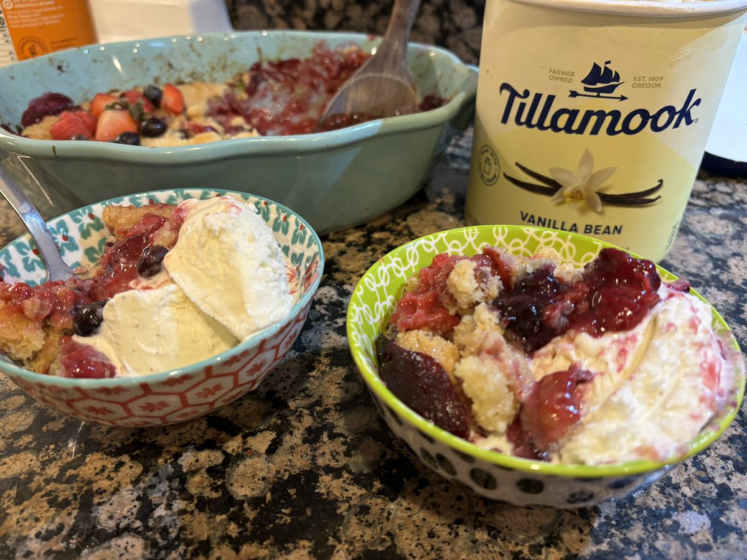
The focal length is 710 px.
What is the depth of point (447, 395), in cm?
22.9
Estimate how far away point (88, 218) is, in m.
0.322
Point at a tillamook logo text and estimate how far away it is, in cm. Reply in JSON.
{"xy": [590, 118], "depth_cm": 30.1}
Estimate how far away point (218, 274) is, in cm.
25.9
